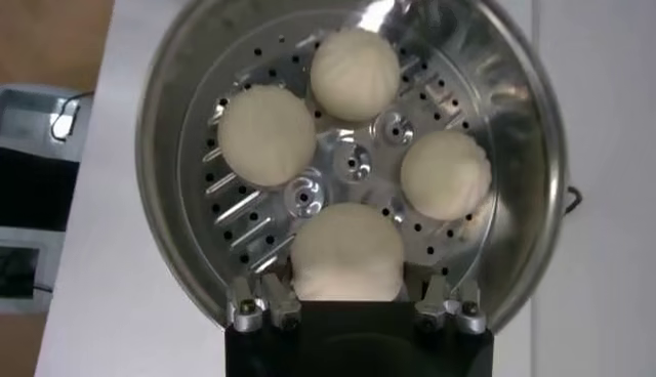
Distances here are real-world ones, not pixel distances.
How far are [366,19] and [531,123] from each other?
0.548 ft

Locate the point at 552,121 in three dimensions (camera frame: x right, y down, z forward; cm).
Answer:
(16.2, -5.0, 24.4)

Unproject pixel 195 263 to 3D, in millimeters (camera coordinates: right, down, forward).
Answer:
(-99, 54, 243)

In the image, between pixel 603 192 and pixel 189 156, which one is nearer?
pixel 189 156

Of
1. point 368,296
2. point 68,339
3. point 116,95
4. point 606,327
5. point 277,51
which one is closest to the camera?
point 368,296

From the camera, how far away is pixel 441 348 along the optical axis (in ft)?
0.44

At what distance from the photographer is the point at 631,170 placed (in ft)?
1.64

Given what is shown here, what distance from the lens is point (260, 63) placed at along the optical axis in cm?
28.7

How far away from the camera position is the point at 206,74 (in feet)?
0.89

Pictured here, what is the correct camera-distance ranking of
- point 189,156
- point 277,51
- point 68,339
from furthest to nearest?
point 68,339 → point 277,51 → point 189,156

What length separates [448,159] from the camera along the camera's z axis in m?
0.26

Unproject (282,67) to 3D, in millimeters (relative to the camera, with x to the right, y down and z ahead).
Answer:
(-43, -106, 290)

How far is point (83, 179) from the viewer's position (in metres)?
0.39

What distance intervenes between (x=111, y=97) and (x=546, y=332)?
64.1cm

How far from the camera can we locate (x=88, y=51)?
103.0cm

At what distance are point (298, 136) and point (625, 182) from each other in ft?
1.73

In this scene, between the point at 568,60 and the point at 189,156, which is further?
the point at 568,60

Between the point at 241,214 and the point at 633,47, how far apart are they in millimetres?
671

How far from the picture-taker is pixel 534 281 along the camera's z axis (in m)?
0.23

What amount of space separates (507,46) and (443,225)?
150 millimetres

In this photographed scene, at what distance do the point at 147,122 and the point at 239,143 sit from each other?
0.194ft

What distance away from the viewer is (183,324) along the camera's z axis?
379 mm
